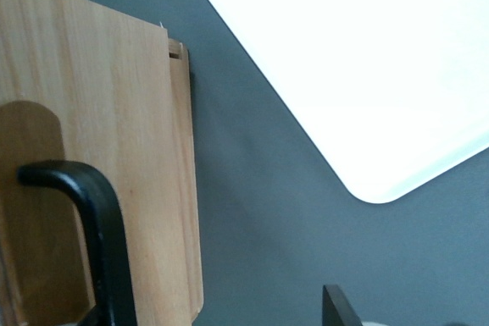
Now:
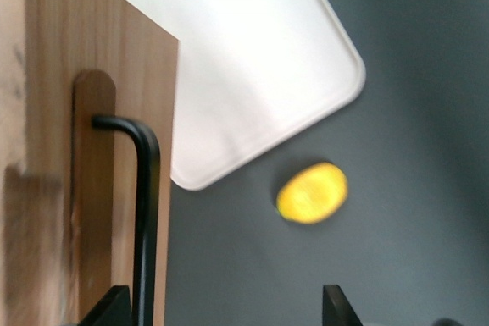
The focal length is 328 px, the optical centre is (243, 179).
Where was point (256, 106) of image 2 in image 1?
[469, 85]
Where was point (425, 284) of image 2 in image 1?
out of view
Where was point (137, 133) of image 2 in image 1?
moved
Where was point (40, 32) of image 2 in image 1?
out of view
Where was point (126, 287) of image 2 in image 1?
on the gripper
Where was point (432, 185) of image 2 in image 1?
out of view
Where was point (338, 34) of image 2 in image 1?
out of view
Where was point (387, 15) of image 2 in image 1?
out of view
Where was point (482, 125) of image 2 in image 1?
out of view
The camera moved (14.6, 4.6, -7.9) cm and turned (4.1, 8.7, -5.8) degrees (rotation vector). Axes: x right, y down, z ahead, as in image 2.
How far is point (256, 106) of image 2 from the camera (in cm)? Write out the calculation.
Same point in image 1: (469, 85)
Lens distortion: small
Without the rotation = (469, 85) rotated by (-4.1, -8.7, 5.8) degrees = (406, 135)
Disparity in x = 406 - 256 = 150 px
Pixels from centre = 406 - 243 = 163 px
Depth = (focal length * move right - pixels from centre * move ahead) / disparity = (328 * 14.6 - 163 * (-7.9)) / 150 = (4788.8 - (-1287.7)) / 150 = 6076.5 / 150 = 40.5 cm
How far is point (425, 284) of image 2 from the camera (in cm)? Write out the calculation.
Same point in image 1: out of view, so can't triangulate
Depth: about 38.9 cm
